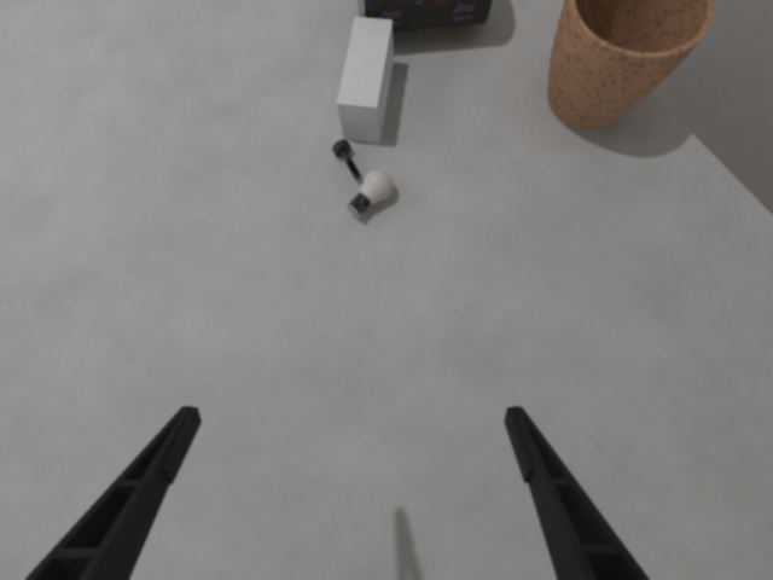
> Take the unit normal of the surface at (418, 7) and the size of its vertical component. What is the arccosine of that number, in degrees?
84°.
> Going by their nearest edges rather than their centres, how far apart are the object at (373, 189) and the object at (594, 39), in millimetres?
140mm.
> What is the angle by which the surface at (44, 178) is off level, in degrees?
0°.
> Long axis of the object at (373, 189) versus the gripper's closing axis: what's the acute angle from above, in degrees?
50°.
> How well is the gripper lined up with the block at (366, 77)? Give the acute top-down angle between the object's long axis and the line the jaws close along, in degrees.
82°.
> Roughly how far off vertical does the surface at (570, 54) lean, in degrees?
5°.
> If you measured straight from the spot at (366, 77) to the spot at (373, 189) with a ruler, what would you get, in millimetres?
83mm.
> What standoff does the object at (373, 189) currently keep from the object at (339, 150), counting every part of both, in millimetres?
6mm.
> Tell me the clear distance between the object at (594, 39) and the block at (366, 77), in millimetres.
121mm.
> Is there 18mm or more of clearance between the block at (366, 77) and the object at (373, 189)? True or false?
True.
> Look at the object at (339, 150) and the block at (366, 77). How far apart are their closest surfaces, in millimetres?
8mm.
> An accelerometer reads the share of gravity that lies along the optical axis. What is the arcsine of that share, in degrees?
74°.
